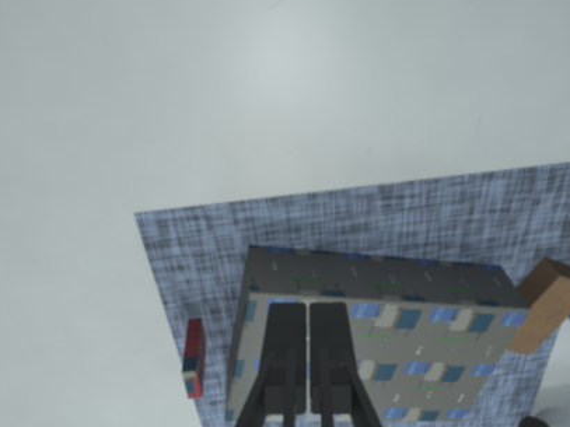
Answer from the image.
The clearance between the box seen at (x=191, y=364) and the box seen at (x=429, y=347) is 2.0 centimeters.
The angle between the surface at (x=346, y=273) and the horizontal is 90 deg.
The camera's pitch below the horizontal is 55 deg.
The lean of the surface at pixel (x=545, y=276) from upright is 0 deg.
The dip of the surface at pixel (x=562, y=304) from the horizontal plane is 0 deg.
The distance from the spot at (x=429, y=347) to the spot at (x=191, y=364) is 17.8 centimeters.
